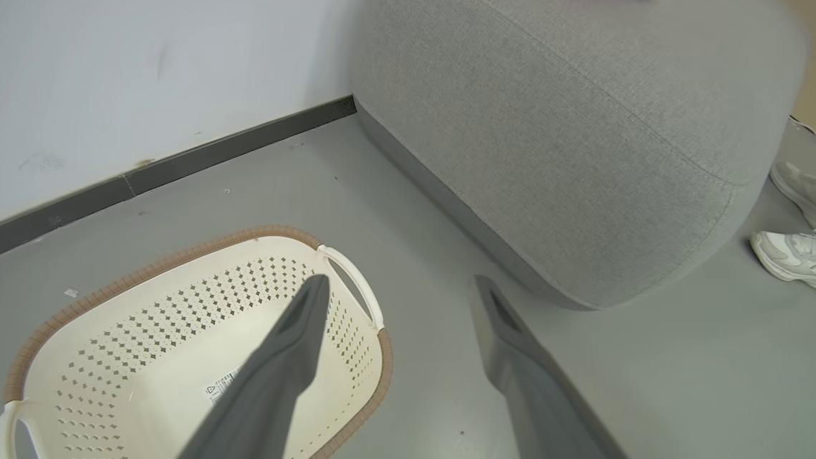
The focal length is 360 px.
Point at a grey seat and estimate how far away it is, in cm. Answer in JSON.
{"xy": [577, 107], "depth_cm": 36.4}
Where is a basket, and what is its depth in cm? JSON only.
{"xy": [125, 366], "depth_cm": 37.6}
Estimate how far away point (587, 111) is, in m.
0.359
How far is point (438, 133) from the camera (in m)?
0.499
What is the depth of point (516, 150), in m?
0.422
